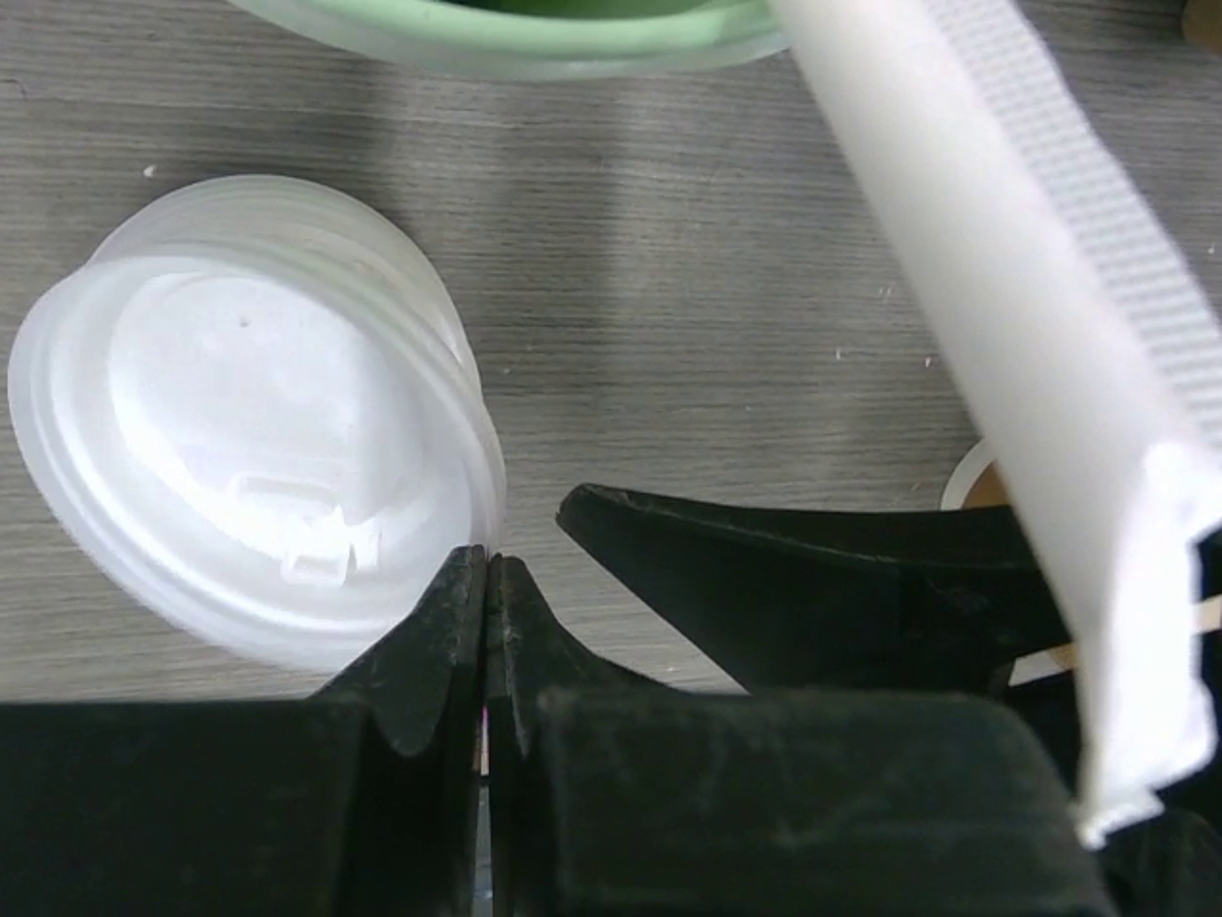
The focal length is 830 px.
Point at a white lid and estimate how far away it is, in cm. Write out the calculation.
Pixel: (256, 453)
Endpoints: (109, 572), (385, 303)
Apparent size = √((385 - 109)² + (572 - 303)²) = 385 px
True size ≈ 8.1 cm
Depth = focal length × true size / apparent size = 830 × 8.1 / 385 = 17.5 cm
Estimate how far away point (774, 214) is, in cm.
23.2
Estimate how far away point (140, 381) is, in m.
0.161
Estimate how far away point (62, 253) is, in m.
0.196
